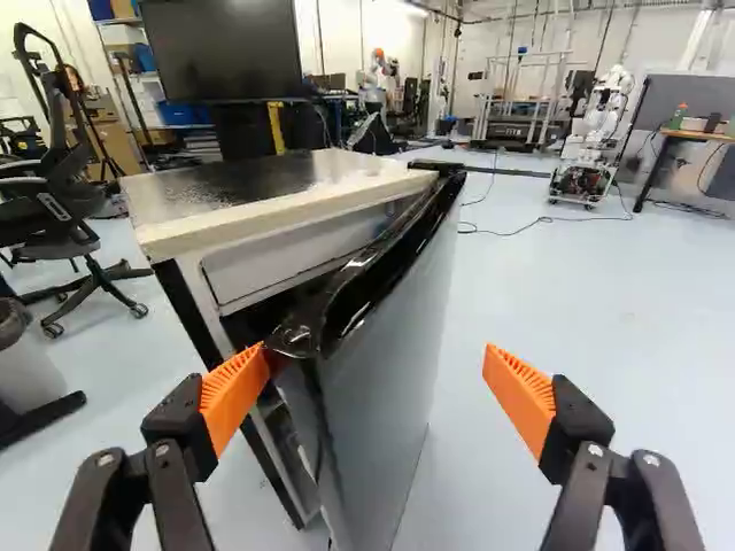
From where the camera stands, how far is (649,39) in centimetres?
552.5

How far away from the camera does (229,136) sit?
3.390 meters

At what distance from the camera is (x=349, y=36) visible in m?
6.201

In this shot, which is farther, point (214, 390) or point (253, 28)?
point (253, 28)

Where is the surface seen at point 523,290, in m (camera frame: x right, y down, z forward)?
(0.837, 0.016, 1.590)

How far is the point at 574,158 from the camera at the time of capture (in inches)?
103.45

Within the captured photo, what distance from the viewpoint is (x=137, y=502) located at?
0.337 feet

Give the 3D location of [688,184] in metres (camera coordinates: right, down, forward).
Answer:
(3.214, -1.086, 2.726)

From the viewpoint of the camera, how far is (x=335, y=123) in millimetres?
6149

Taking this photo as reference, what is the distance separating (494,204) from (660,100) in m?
1.681

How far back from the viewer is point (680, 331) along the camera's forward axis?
1313mm

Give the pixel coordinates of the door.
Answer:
(385, 378)

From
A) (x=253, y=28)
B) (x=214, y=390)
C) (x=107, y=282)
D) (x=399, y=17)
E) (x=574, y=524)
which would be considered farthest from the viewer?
(x=399, y=17)

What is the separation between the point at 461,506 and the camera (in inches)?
28.18

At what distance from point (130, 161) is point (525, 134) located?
6640 mm

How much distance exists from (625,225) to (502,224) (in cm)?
109.4

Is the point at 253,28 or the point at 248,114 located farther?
the point at 248,114

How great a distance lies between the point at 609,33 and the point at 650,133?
588.6 centimetres
